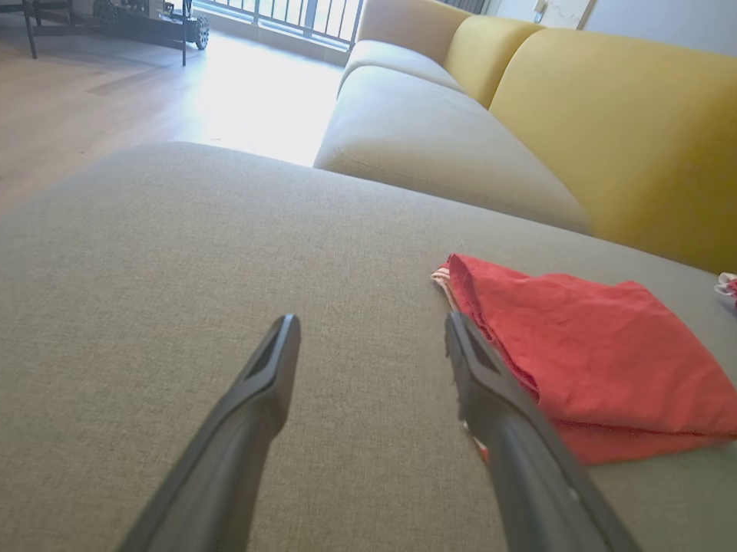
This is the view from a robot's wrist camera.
Not the pixel distance, the real one: how far is the spot at (219, 485) from the yellow backrest at (646, 139) in millimeters? Roughly is fine.
Answer: 919 millimetres
Not the pixel distance, the real one: how far is the spot at (690, 365) from the spot at (88, 37) in millimeters? Roughly is fine.
Answer: 2907 millimetres
Not the pixel distance, the real one: how far is the spot at (347, 394) from the spot at (311, 189) in millimeters? Roughly is fine.
Answer: 266 millimetres
